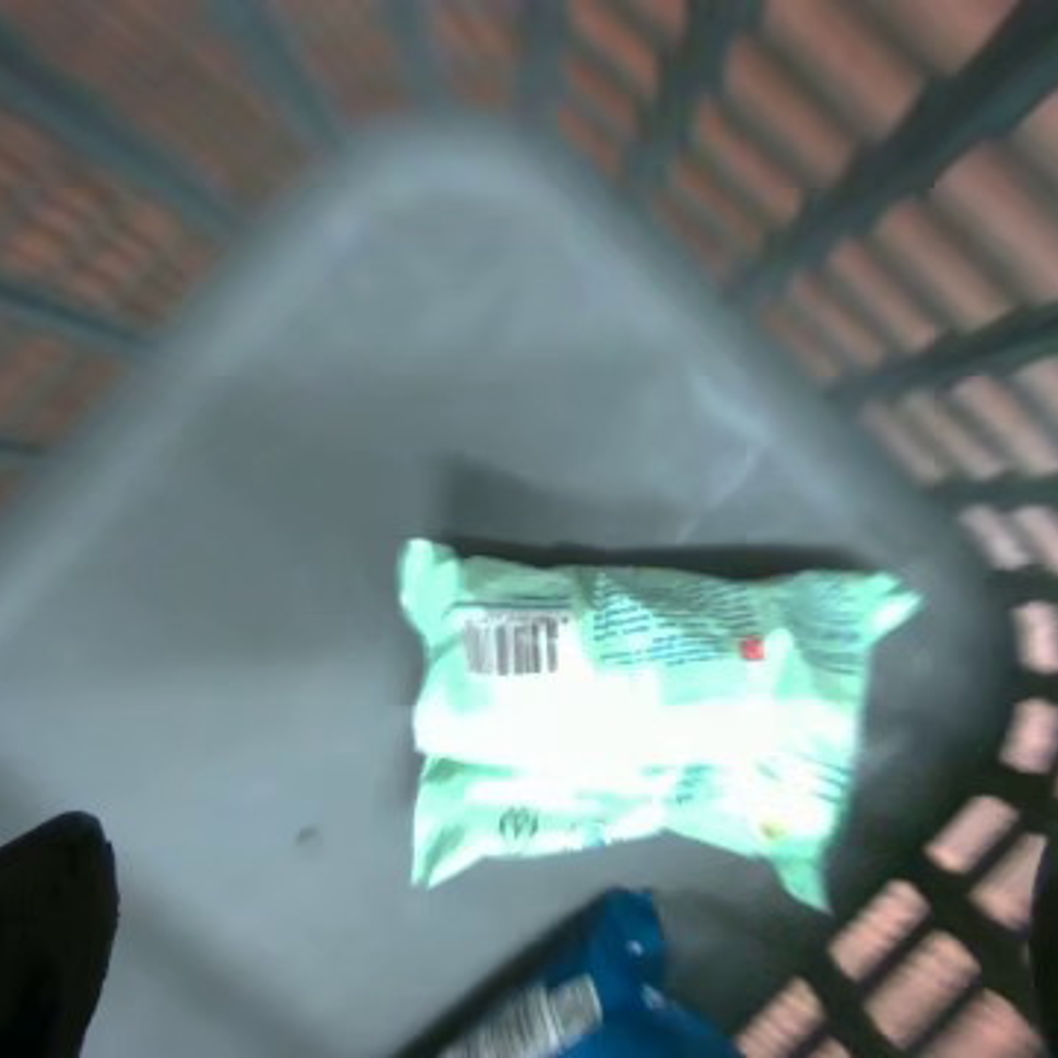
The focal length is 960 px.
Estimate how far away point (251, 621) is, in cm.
25.6
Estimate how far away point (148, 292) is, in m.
0.219
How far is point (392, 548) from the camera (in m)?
0.255
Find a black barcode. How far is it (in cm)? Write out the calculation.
Pixel: (509, 642)
Opposite edges: (462, 643), (559, 643)
Span in pixels = 559 - 462 = 97 px
Actual span ~ 2.4 cm
Distance from the camera = focal length * actual span / span in pixels = 960 * 2.4 / 97 = 23.8 cm
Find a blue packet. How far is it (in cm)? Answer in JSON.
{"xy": [595, 1012], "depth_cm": 24.2}
